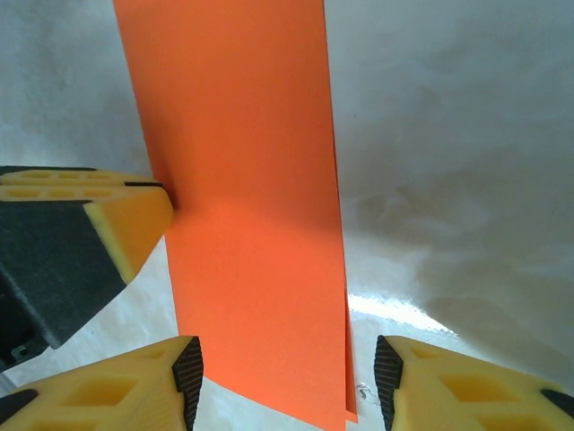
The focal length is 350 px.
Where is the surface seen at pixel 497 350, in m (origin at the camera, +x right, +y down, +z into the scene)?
(0.056, 0.035, 0.093)

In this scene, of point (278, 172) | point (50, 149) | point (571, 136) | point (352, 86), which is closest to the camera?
point (571, 136)

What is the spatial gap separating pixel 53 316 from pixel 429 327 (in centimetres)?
12.6

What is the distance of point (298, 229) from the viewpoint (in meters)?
0.12

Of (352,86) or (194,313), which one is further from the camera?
(194,313)

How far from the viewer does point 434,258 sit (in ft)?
0.32

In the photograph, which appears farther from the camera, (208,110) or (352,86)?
(208,110)

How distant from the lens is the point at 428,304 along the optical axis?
0.10 meters

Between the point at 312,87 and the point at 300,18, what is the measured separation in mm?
20

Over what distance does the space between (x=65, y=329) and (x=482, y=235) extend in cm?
14.1

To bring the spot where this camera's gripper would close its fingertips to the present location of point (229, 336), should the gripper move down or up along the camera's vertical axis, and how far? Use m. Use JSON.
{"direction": "down", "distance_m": 0.019}

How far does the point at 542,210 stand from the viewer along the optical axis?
8.0cm

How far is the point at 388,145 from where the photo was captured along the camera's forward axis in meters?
0.10

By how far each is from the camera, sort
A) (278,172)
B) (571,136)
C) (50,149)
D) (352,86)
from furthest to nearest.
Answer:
(50,149)
(278,172)
(352,86)
(571,136)

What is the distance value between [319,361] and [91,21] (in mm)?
186

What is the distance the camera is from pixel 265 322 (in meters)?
0.15

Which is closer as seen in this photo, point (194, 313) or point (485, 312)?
point (485, 312)

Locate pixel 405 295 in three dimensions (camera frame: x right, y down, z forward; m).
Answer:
(0.035, 0.023, 0.105)

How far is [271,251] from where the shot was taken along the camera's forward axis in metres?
0.13

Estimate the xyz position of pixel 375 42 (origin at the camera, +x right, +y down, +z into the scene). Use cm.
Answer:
(2.3, -4.7, 9.3)

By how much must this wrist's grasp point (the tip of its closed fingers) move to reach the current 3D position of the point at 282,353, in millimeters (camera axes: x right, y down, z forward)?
(-3, 19, 50)

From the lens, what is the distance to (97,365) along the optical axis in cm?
7.4

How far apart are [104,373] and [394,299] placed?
0.260 feet

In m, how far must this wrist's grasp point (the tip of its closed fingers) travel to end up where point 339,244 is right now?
0.04

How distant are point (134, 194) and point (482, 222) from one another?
12.0cm

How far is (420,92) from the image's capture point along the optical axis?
89mm

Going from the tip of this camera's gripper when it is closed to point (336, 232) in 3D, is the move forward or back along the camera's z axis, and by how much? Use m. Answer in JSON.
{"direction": "forward", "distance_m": 0.021}
